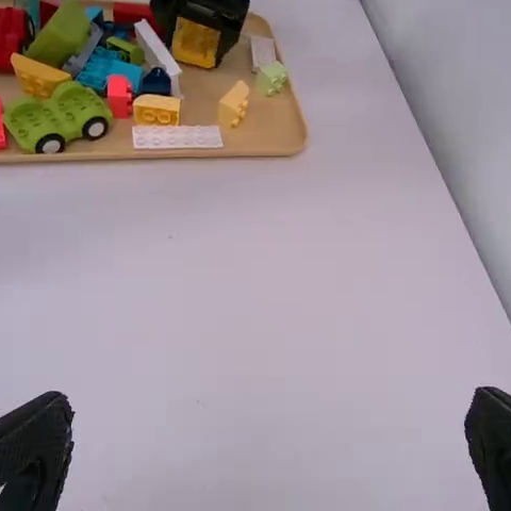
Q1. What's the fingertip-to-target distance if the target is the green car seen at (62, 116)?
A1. approximately 42.4 centimetres

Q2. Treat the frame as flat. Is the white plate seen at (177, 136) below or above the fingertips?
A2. above

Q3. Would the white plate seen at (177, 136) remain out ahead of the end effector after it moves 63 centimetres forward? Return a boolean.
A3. false

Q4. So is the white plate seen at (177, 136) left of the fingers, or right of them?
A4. left

